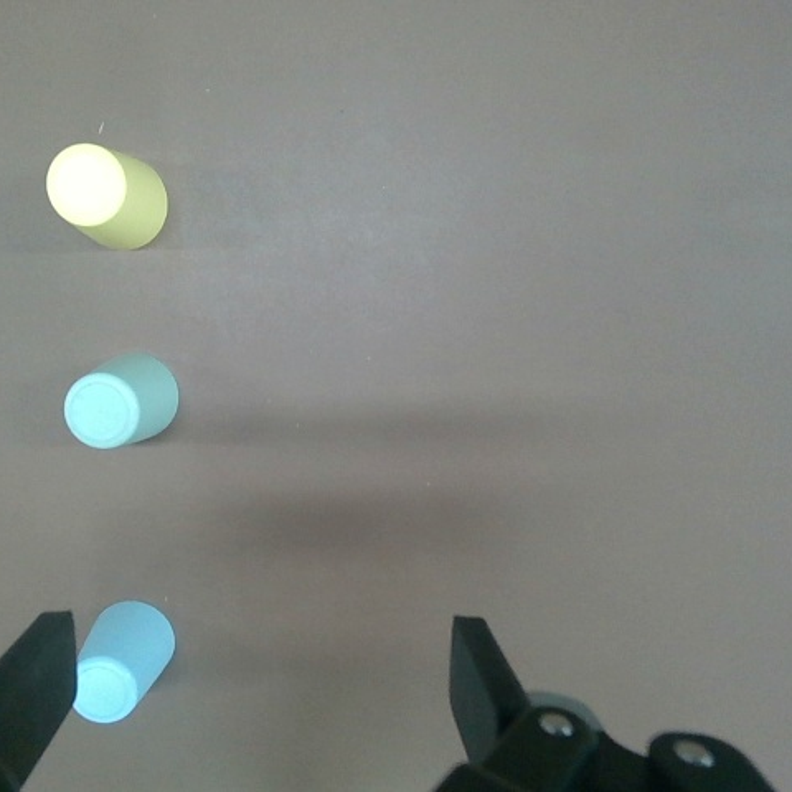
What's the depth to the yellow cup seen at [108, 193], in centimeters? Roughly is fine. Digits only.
44
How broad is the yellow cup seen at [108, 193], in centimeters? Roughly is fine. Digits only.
6
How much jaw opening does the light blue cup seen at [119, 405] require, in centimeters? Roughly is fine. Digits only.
7
